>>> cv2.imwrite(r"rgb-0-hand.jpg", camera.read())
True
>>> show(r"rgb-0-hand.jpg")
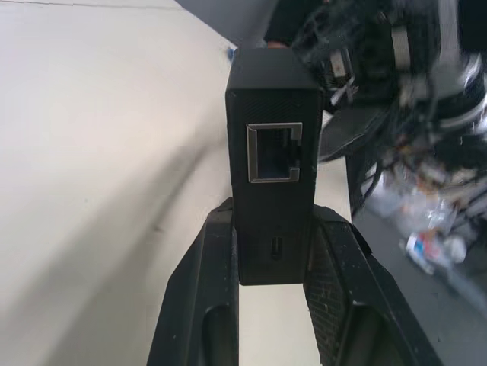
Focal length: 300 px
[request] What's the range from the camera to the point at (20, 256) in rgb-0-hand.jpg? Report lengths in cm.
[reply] Roughly 13.0 cm
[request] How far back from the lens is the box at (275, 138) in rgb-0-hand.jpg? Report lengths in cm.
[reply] Roughly 7.0 cm
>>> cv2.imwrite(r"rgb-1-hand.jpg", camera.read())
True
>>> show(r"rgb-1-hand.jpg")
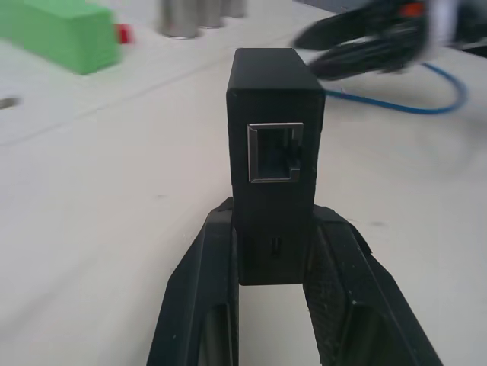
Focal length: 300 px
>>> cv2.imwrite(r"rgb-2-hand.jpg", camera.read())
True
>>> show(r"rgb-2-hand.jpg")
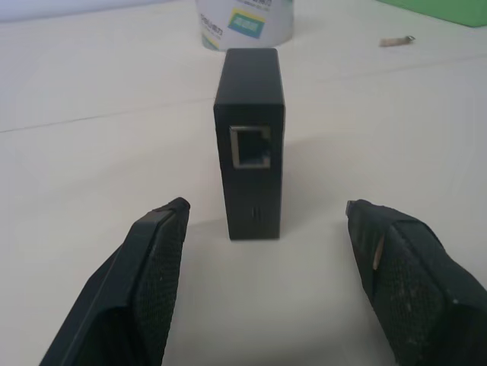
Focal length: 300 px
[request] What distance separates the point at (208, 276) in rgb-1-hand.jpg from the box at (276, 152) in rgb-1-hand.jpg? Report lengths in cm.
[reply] Roughly 3.2 cm
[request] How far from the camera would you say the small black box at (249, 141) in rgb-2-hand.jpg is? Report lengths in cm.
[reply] Roughly 8.7 cm
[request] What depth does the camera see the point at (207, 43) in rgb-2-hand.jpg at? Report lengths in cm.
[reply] Roughly 28.2 cm
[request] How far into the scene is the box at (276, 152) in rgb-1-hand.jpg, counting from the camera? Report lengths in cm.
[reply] Roughly 7.1 cm
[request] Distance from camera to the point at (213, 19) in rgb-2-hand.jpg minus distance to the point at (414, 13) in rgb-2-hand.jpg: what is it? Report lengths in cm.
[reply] Roughly -5.6 cm
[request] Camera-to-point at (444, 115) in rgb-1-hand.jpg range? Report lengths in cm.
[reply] Roughly 32.2 cm
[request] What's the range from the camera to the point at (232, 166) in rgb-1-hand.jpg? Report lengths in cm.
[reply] Roughly 7.3 cm
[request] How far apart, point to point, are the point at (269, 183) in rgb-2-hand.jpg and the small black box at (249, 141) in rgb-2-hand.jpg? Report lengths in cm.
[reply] Roughly 1.5 cm
